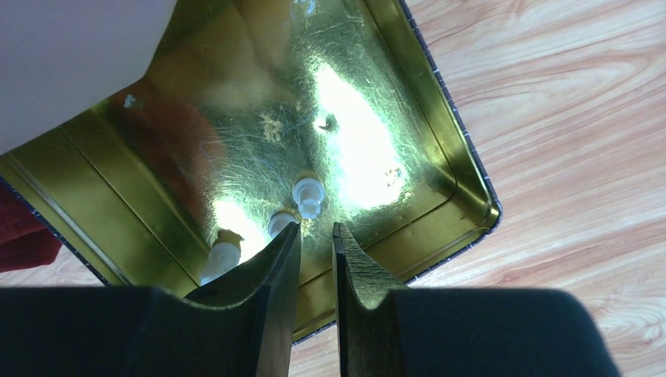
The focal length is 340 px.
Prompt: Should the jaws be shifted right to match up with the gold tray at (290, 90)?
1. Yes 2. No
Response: 2. No

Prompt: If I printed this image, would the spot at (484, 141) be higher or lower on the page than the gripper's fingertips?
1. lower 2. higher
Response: 2. higher

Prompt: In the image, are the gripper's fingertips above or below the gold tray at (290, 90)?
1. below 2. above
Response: 1. below

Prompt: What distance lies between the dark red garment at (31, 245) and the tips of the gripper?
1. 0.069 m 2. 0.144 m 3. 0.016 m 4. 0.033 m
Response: 2. 0.144 m

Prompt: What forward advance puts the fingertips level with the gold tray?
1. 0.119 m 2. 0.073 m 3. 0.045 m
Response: 2. 0.073 m

